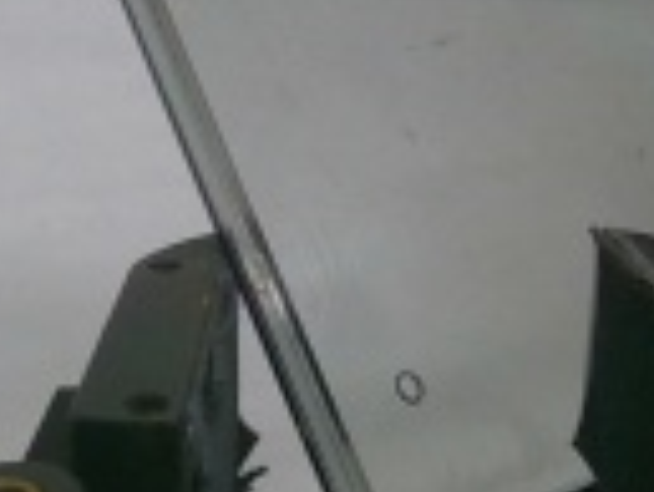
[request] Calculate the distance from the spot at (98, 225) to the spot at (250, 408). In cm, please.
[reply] 3.3 cm
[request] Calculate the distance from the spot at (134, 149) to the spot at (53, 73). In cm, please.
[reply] 1.7 cm
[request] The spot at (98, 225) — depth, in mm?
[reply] 150 mm
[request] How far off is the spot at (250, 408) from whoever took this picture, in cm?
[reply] 14.0 cm
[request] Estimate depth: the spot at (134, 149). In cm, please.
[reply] 16.3 cm
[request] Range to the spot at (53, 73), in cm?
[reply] 16.4 cm
